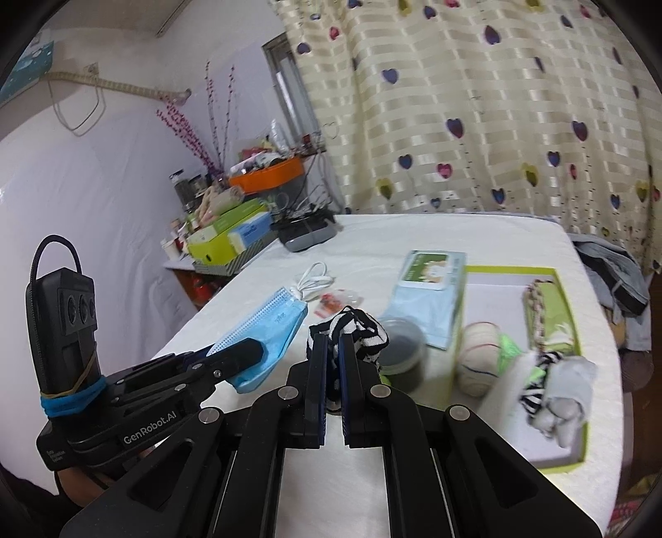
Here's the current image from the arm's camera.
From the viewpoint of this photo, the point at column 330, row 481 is 7.4in away.
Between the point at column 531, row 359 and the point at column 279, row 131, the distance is 41.4in.
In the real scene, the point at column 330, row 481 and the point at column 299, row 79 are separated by 46.2in, point to point.
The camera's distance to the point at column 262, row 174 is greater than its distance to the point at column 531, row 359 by 26.8in.
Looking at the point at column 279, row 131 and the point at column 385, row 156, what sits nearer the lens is the point at column 385, row 156.
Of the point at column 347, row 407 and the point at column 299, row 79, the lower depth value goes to the point at column 347, row 407.
